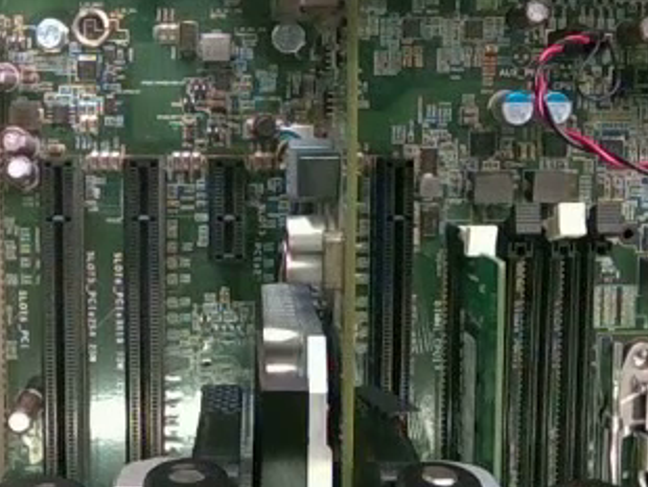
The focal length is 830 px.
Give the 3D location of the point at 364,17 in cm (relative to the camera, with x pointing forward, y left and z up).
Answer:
(20.2, -1.0, 5.6)

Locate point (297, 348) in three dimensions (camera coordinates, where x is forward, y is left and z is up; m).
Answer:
(0.133, 0.004, -0.016)

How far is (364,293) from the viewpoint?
21.2 cm

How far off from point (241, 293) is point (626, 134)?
4.18 inches

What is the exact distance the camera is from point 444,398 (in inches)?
8.60

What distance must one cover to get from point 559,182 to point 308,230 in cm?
8.9

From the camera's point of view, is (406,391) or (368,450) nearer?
(368,450)

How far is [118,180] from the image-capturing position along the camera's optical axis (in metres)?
0.201

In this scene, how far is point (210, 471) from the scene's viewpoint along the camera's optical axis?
111 mm

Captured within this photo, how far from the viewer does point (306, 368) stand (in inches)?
5.07

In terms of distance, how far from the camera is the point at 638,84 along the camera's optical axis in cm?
20.3

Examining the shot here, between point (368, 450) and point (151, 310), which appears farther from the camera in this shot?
point (151, 310)

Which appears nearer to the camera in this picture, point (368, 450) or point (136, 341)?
point (368, 450)

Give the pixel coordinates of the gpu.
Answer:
(302, 416)

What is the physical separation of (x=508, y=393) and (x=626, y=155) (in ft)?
0.224

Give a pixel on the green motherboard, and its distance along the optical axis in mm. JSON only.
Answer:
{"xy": [118, 61], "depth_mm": 197}

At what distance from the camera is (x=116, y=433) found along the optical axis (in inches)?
8.29

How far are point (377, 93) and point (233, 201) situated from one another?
0.045 m

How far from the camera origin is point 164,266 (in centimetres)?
20.6
